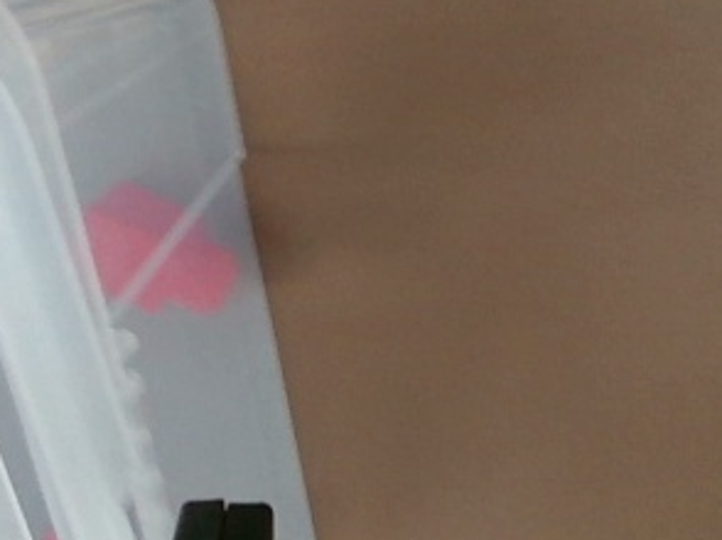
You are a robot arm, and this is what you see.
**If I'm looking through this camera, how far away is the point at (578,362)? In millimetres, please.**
Approx. 344 millimetres

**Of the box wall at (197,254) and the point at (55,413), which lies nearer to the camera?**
The point at (55,413)

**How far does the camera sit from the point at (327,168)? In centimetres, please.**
Approx. 33.5 centimetres

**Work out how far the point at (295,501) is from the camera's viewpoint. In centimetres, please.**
Approx. 38.9 centimetres

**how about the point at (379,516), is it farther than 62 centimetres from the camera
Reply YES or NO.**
NO

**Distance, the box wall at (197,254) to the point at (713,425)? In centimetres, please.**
Approx. 18.7 centimetres

